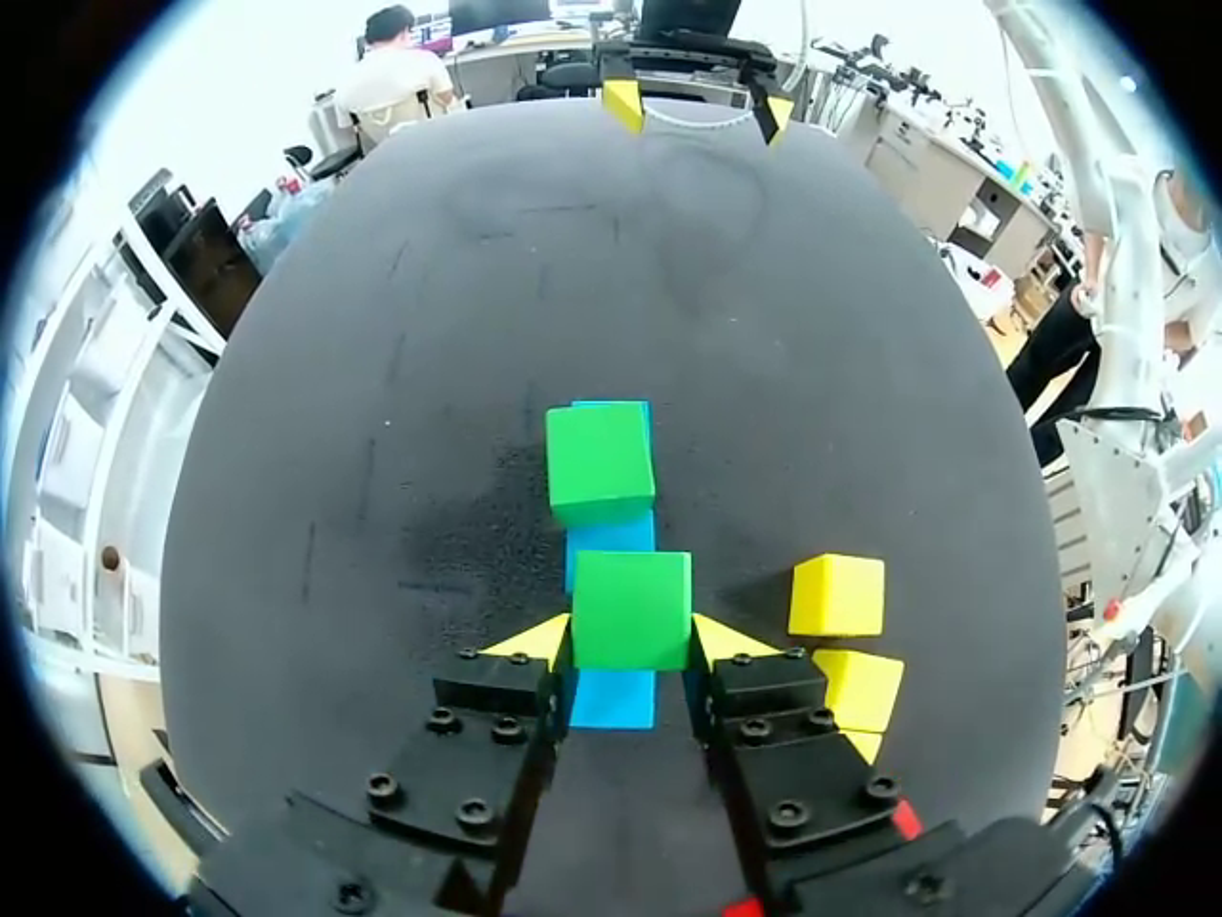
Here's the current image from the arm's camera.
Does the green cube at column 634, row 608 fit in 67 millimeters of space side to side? yes
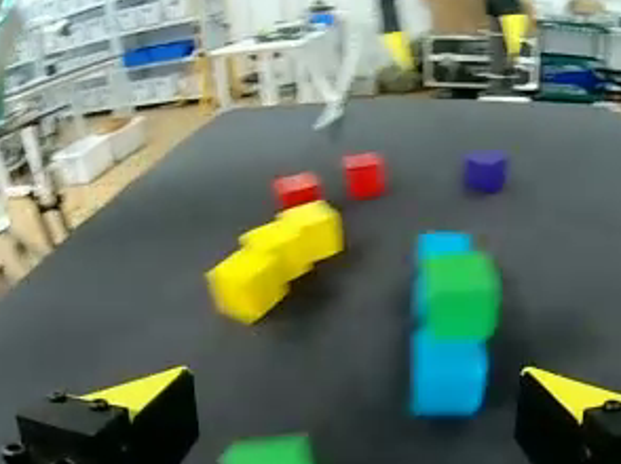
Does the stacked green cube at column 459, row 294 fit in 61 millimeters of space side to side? yes
